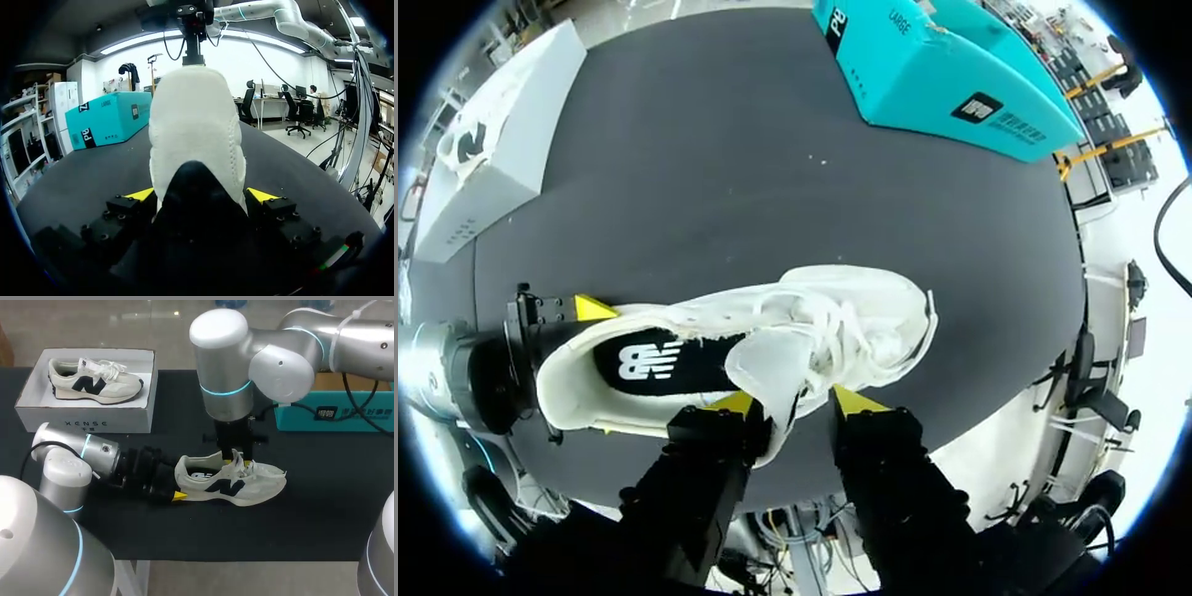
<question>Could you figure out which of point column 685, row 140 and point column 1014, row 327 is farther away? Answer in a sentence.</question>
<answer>Point column 1014, row 327 is further away.</answer>
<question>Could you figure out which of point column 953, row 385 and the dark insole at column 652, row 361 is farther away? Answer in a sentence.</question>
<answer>Point column 953, row 385 is further away.</answer>
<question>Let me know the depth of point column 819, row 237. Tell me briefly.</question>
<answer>23.5 cm, roughly.</answer>
